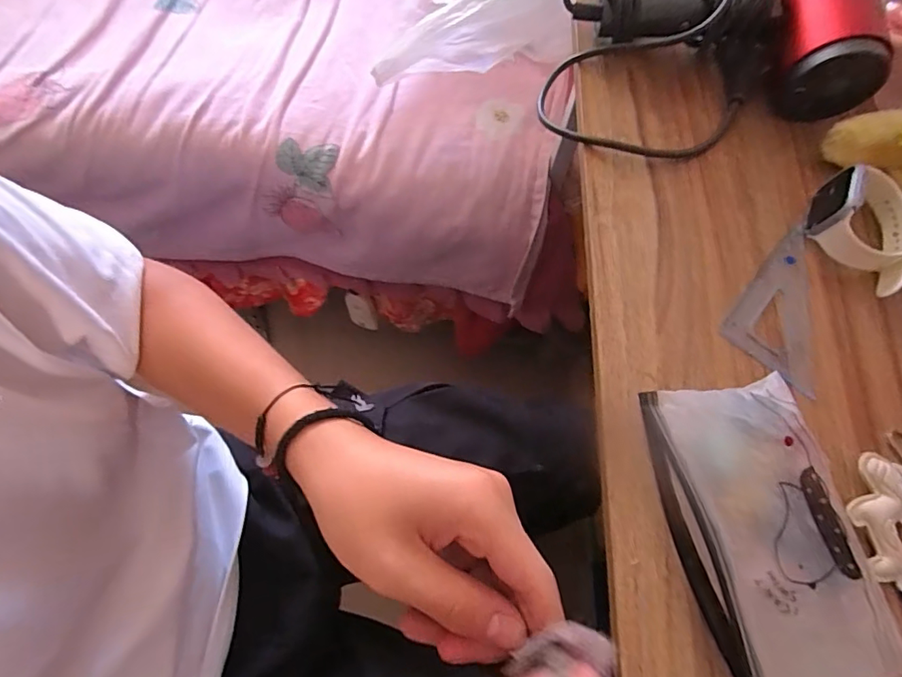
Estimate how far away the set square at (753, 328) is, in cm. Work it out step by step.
Edge pixels: (800, 222), (807, 398)
True span: about 12.0 cm
Span in pixels = sqrt((807 - 800)^2 + (398 - 222)^2) = 176 px
Focal length: about 510 px
Distance from the camera = focal length * true span / span in pixels = 510 * 12.0 / 176 = 34.8 cm
